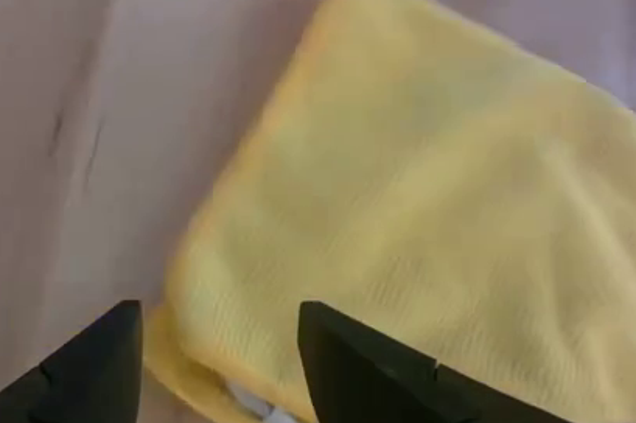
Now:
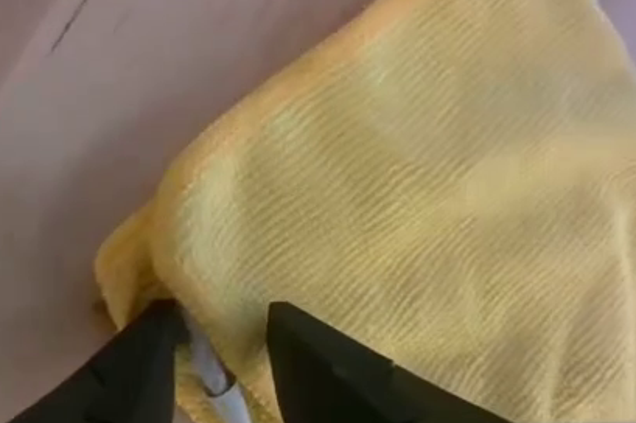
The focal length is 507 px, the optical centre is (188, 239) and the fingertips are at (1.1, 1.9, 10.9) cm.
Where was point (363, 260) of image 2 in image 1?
[342, 279]
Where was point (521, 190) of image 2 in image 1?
[455, 174]
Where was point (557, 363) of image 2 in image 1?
[552, 298]
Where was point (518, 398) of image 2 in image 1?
[528, 346]
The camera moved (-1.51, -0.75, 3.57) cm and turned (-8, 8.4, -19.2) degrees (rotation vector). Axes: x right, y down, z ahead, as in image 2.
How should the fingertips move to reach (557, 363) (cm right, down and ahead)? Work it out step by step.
In image 1: (552, 298)
Lens distortion: small
With the camera's turn undone = (552, 298) rotated by (8, -8.4, 19.2) degrees = (421, 319)
Parallax in x = 421 − 557 = -136 px
Pixels from centre = 421 − 188 = 233 px
Depth = (focal length × move right − pixels from centre × move ahead) / parallax = (507 × (-1.51) − 233 × 3.57) / (-136) = (-765.57 − 831.81) / (-136) = -1597.38 / (-136) = 11.7 cm
Right of the camera = (x − centre x) × depth / focal length = (557 − 188) × 11.7 / 507 = 8.5 cm
Down from the camera = (y − centre y) × depth / focal length = (363 − 239) × 11.7 / 507 = 2.9 cm
Offset = (right, down, depth) − fingertips = (8.5, 2.9, 11.7) − (1.1, 1.9, 10.9) = (7.4, 1.0, 0.8) cm
Between the fingers? no
